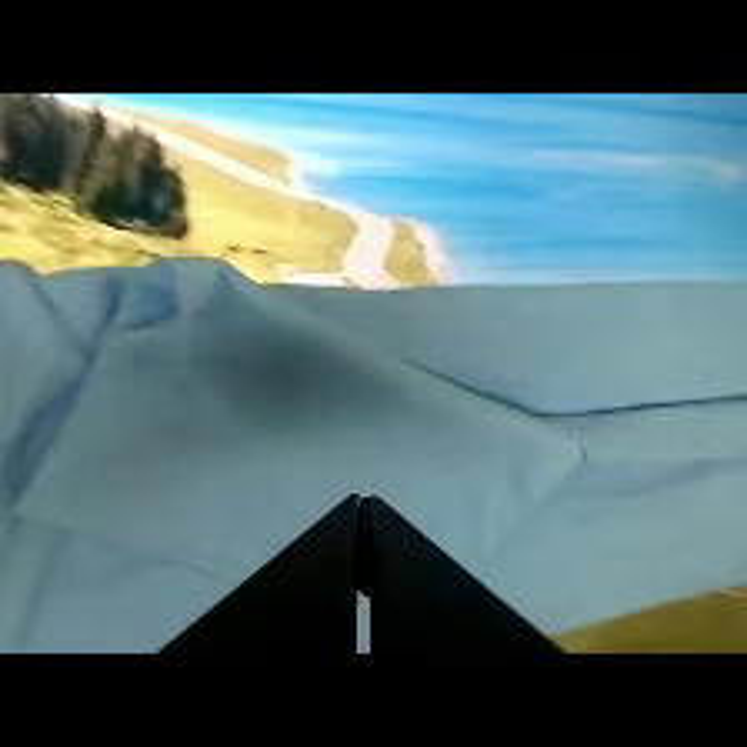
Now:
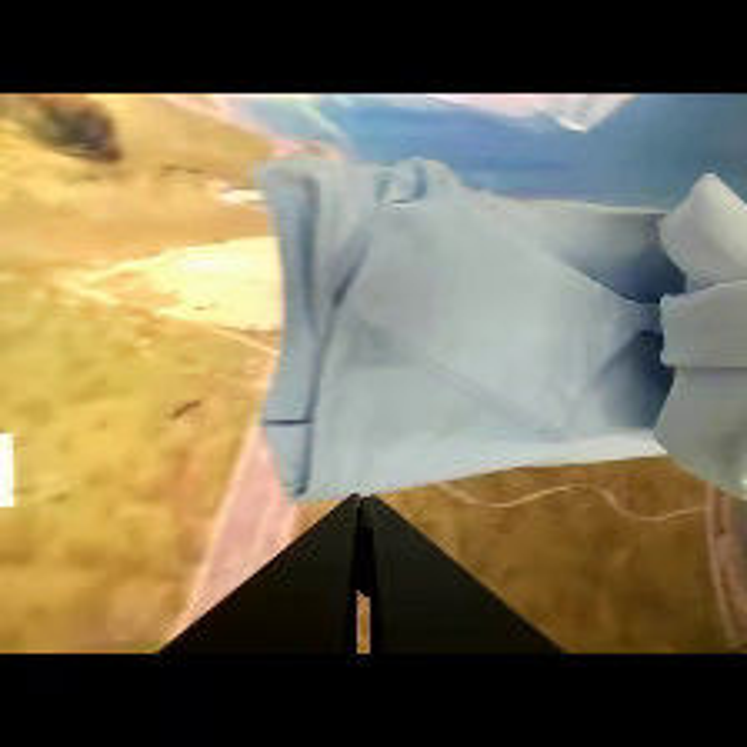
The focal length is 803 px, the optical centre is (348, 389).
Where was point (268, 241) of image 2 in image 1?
hidden
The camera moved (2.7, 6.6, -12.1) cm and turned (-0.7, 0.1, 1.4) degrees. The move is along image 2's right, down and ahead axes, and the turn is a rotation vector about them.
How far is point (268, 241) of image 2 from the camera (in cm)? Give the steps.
In image 1: hidden, so can't triangulate
Depth by eye ~ 46.7 cm
